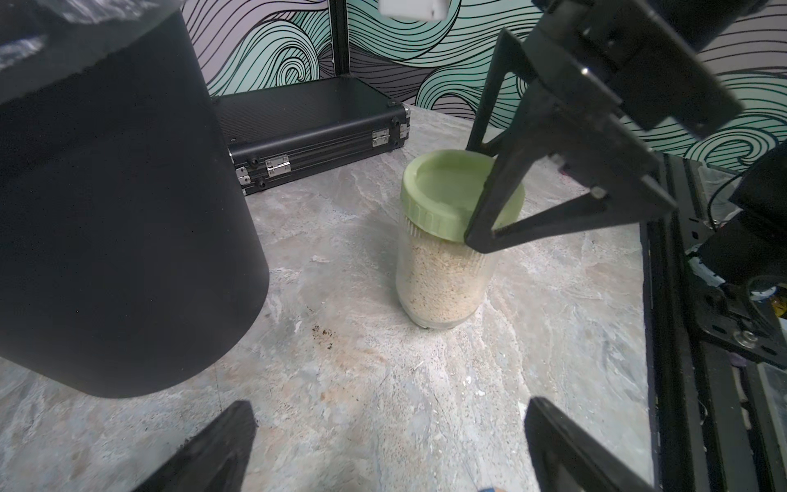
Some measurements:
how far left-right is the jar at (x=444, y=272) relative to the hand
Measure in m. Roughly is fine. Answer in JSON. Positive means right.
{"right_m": 0.04}

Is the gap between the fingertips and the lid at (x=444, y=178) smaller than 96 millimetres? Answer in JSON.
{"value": false}

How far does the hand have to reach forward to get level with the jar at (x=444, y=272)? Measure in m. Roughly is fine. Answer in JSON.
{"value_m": 0.10}

